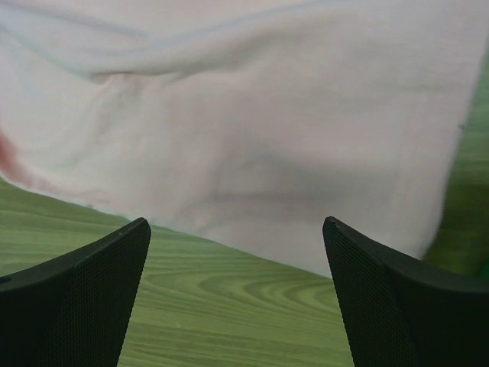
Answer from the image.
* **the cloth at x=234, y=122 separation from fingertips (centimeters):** 7.3
